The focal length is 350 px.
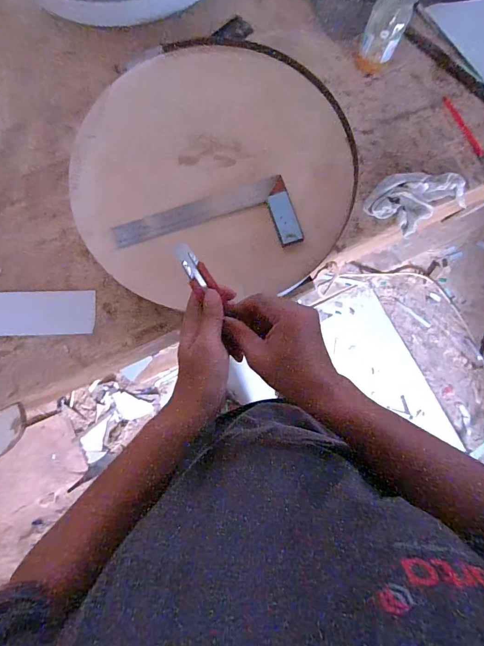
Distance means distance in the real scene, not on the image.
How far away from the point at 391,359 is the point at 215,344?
1.195 metres

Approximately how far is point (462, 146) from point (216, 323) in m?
0.632

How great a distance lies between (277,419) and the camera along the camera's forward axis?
1.264ft

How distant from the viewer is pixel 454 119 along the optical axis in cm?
65.2

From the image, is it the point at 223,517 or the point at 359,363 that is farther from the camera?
the point at 359,363

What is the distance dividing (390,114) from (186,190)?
41.6cm

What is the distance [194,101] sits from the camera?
1.931ft

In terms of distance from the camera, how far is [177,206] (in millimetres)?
597

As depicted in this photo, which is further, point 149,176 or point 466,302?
point 466,302

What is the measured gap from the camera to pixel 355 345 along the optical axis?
4.647ft

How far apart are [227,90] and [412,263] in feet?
3.597

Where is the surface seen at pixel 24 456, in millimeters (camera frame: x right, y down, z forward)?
(-789, 478, 1311)

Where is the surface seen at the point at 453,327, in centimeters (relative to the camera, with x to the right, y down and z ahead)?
(83.9, 1.1, 142.5)

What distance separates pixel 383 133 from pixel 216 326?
536 mm

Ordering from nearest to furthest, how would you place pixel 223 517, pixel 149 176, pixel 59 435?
pixel 223 517, pixel 149 176, pixel 59 435

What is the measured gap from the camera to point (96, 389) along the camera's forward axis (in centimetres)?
137.0

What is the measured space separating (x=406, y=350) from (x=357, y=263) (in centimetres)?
38.2

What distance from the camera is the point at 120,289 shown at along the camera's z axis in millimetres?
625

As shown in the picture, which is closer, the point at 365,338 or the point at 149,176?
the point at 149,176

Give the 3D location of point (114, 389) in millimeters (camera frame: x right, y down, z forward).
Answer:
(-493, 249, 1376)

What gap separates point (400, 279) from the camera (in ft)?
4.663

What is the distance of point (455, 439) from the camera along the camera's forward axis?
1.363m

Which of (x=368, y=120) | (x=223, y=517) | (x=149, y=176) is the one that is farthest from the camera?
(x=368, y=120)
